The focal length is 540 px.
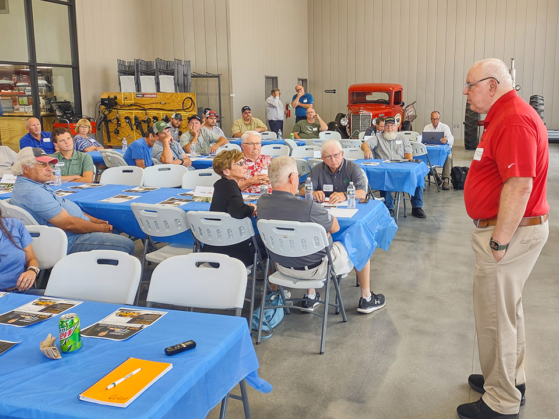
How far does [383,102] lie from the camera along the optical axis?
14.3 meters

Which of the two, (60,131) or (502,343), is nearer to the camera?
(502,343)

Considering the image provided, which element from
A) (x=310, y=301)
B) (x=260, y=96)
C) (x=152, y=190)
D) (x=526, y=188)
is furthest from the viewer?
(x=260, y=96)

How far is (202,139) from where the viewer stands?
8649mm

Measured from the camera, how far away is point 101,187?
524 cm

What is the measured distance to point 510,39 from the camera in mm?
16074

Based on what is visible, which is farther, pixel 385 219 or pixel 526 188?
pixel 385 219

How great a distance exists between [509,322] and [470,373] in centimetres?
72

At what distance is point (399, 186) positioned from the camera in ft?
20.1

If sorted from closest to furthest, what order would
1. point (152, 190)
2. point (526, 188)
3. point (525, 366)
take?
1. point (526, 188)
2. point (525, 366)
3. point (152, 190)

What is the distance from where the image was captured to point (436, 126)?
9.78 meters

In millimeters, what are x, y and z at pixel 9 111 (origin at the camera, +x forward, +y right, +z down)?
(10761, -5336, -1942)

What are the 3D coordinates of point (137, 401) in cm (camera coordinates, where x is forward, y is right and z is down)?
(149, -39, 53)

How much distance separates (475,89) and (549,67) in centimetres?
1576

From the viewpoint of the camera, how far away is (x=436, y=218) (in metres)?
6.76

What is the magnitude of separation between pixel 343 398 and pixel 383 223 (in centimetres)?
162

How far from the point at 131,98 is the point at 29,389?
1098 centimetres

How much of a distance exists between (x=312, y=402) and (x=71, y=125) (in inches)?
399

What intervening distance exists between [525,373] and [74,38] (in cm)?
1149

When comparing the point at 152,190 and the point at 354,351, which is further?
the point at 152,190

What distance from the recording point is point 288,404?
2.76m

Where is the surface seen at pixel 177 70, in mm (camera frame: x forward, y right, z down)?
(12314, -2308, -3146)

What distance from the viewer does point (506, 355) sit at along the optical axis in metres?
2.45
